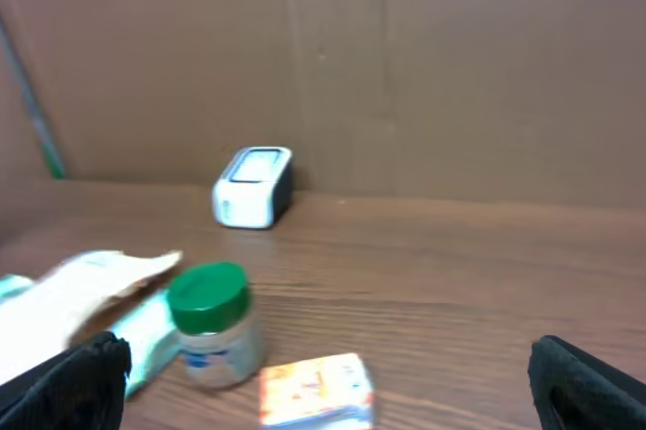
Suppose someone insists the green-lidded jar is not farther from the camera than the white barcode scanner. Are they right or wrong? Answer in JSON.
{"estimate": "right"}

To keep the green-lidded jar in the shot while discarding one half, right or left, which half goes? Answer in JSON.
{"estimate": "right"}

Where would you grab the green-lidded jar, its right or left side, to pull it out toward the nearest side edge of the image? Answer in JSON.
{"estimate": "left"}

